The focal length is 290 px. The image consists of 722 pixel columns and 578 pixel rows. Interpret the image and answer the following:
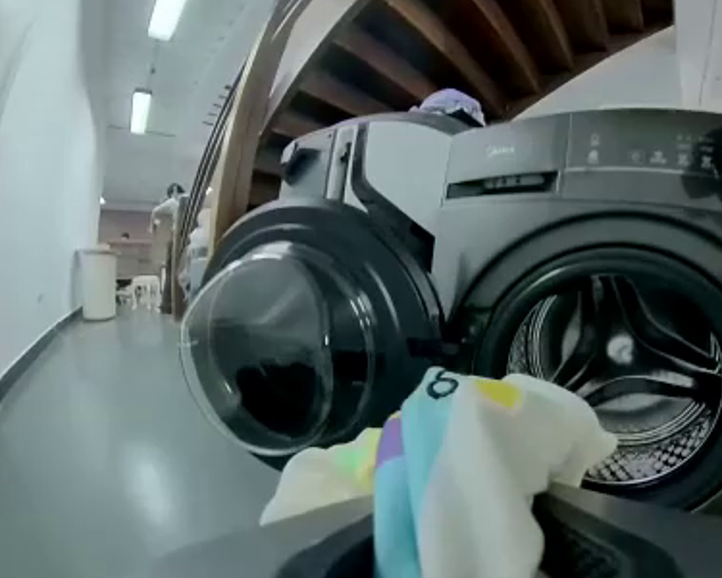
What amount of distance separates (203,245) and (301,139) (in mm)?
1110

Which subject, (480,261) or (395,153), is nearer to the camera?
(480,261)

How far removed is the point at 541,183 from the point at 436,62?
155.7 cm

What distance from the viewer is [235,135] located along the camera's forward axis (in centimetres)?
149.3

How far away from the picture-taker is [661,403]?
0.413m

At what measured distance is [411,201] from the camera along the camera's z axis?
71.0 centimetres

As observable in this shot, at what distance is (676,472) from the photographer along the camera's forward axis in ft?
0.567

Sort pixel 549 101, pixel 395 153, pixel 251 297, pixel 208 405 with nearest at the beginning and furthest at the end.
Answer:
pixel 251 297, pixel 208 405, pixel 395 153, pixel 549 101

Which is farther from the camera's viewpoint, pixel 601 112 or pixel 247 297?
pixel 247 297

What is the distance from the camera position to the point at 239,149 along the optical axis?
1517mm

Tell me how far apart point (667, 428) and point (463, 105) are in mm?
1133

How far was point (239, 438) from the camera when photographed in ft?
1.513

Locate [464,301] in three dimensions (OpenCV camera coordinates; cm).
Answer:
(15.1, 1.7, 41.0)

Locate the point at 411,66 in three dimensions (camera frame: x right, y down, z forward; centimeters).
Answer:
(18.9, -124.5, 145.5)

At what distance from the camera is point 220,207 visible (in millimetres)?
1511

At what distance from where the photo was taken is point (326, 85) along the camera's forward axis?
4.813 ft

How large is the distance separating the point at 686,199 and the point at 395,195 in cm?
61.7

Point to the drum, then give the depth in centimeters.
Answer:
(626, 368), 49.8 centimeters
